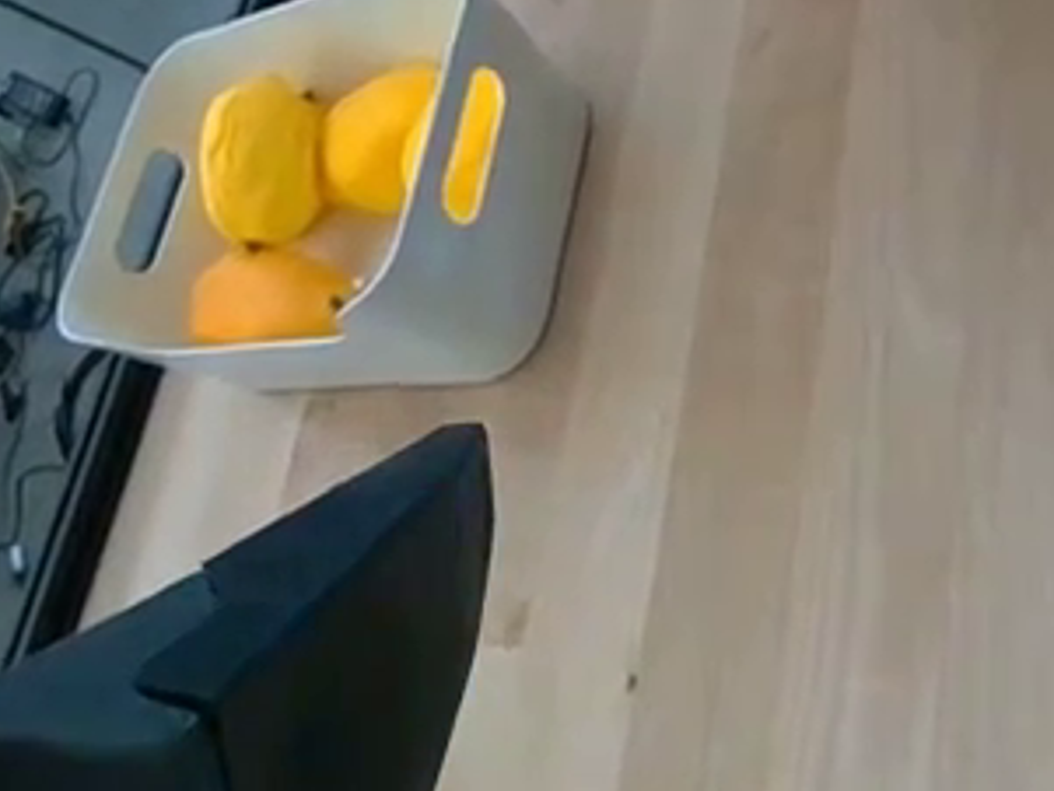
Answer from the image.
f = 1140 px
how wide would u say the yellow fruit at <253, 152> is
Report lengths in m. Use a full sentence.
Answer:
The yellow fruit at <253, 152> is roughly 0.042 m across.
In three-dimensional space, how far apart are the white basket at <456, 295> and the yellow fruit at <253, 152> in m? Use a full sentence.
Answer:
Going straight from the white basket at <456, 295> to the yellow fruit at <253, 152> covers 0.120 m.
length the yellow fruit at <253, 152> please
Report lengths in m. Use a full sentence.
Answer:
Lengthwise, the yellow fruit at <253, 152> comes in at around 0.065 m.
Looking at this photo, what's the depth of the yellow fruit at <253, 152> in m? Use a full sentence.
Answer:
The range from the camera to the yellow fruit at <253, 152> is 0.434 m.
